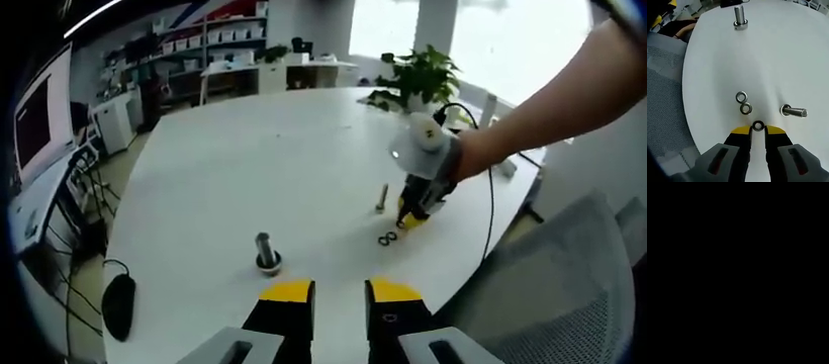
| point (x=742, y=106) depth from viewpoint | 13.0cm |
| measured distance point (x=768, y=135) to the washer at (x=757, y=125) | 4.3cm |
| point (x=724, y=92) depth (from camera) | 14.1cm |
| the washer at (x=757, y=125) distance from lens | 11.9cm |
